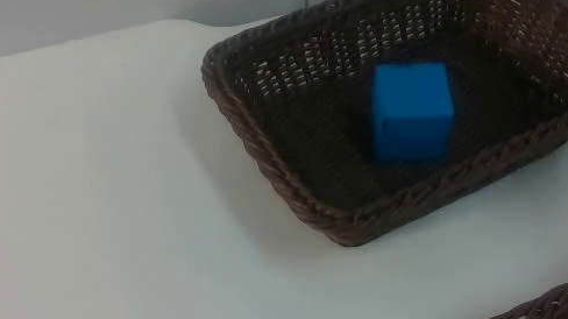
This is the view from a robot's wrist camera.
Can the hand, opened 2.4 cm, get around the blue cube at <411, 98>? no
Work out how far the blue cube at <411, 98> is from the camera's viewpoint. 49.7 cm
